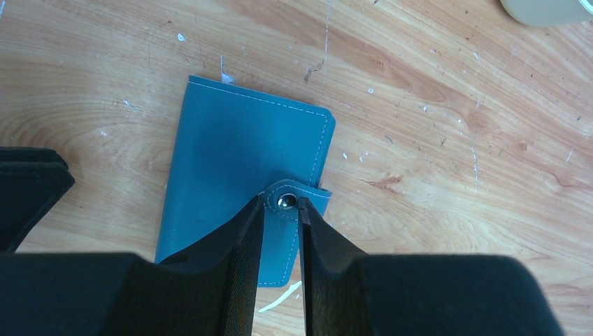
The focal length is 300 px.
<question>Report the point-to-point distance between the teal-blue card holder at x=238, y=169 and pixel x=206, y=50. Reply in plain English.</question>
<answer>About 2.3 in, straight-line.</answer>
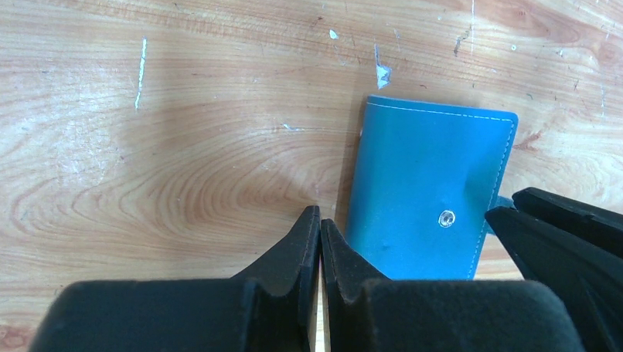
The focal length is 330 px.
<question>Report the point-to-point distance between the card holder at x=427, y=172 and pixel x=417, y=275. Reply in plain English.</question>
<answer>About 2.1 in, straight-line.</answer>
